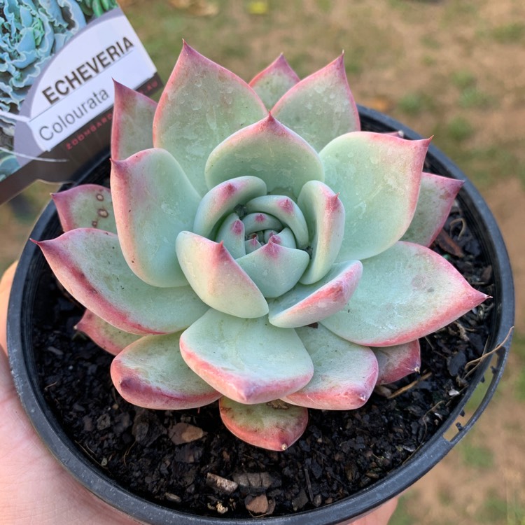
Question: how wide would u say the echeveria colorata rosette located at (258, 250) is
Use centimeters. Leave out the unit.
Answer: 11.3

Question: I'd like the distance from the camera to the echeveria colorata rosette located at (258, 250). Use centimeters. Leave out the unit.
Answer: 18.7

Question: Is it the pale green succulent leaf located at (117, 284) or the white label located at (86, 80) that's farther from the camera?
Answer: white label

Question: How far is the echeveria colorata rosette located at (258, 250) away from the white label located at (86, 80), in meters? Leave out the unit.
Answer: 0.083

